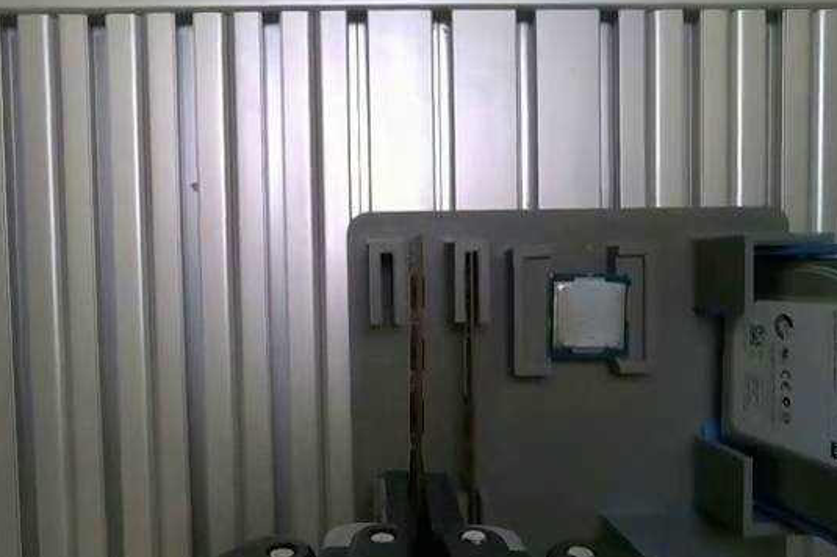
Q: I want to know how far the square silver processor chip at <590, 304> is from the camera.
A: Around 270 millimeters.
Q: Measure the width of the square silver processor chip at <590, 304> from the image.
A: About 32 millimeters across.
